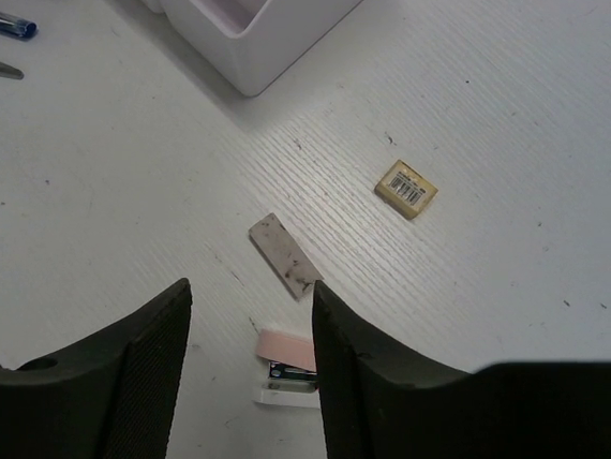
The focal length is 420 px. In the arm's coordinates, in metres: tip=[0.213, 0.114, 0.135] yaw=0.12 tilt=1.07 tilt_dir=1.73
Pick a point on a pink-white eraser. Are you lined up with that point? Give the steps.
Pink-white eraser: pixel (284, 348)
Going straight down, the gripper lands at: (269, 303)
Error right in the image ≈ 0.011 m
Error up in the image ≈ -0.026 m
Image right, in the arm's axes = (cos(yaw), sin(yaw)) = (cos(0.12), sin(0.12)) = (0.993, 0.120)
Image up, in the arm's axes = (-sin(yaw), cos(yaw)) = (-0.120, 0.993)
Move = error right × image right + error up × image up = 0.011 × (0.993, 0.120) + (-0.026) × (-0.120, 0.993) = (0.014, -0.024) m
Goal = tip + move = (0.213, 0.114) + (0.014, -0.024) = (0.227, 0.090) m
Distance to move = √(0.014² + (-0.024)²) = 0.028 m
Lined up (within 0.02 m)? 0.028 ≥ 0.02, so no
